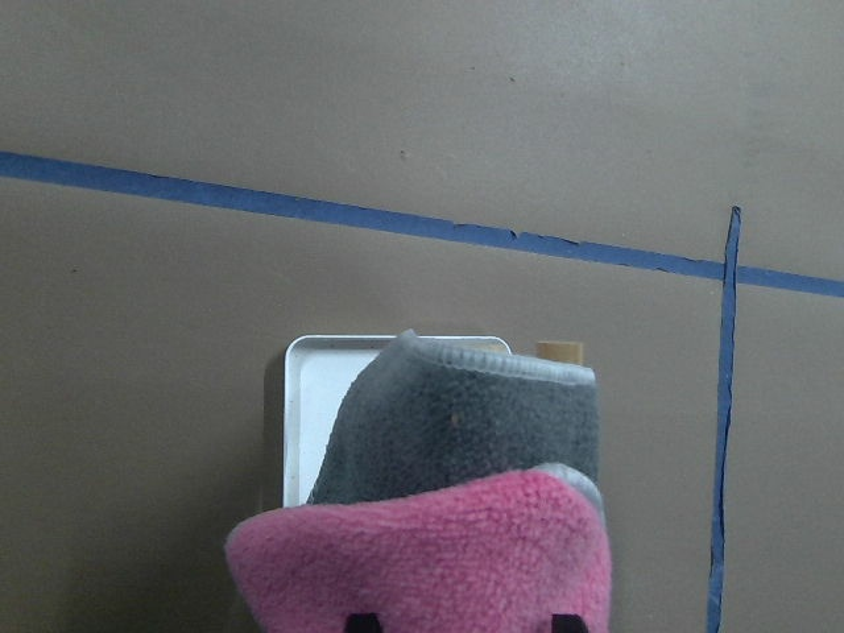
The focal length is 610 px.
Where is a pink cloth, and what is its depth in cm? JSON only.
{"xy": [491, 554], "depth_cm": 14.8}
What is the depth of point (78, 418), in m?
0.247
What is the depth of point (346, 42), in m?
0.286
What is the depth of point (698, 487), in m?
0.335
